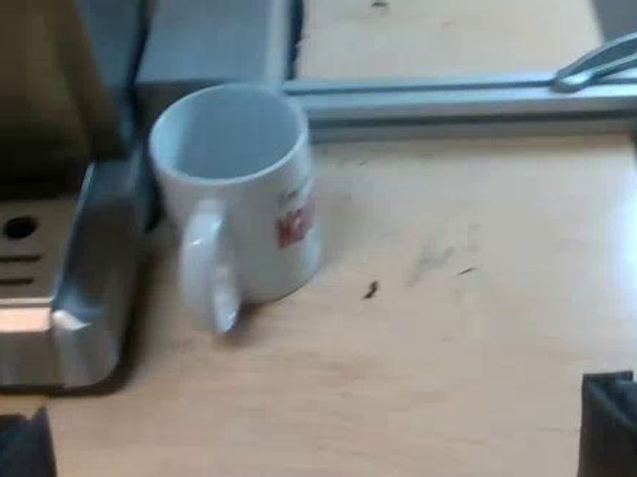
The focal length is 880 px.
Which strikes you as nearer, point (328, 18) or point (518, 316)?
point (518, 316)

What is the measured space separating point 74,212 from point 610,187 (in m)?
0.317

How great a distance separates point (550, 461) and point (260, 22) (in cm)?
31.7

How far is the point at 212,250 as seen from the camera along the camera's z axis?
42.8 centimetres

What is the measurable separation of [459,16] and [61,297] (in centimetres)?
40.4

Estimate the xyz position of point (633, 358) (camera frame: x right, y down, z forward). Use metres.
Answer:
(0.160, 0.061, 0.456)

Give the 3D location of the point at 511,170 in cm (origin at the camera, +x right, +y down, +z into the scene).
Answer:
(12.1, -4.3, 56.4)

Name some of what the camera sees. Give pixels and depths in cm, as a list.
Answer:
- mug (245, 190): 43.4 cm

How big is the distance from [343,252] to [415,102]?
0.116 m

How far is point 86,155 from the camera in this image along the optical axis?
1.677 feet

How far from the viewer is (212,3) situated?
58.2 cm

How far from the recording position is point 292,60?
0.671 meters

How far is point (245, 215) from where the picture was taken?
0.445 meters

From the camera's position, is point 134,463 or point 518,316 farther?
point 518,316

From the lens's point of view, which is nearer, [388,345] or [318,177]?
[388,345]

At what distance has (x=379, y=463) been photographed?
1.387ft

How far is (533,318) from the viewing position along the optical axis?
1.570 ft

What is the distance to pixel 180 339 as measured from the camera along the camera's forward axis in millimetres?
485
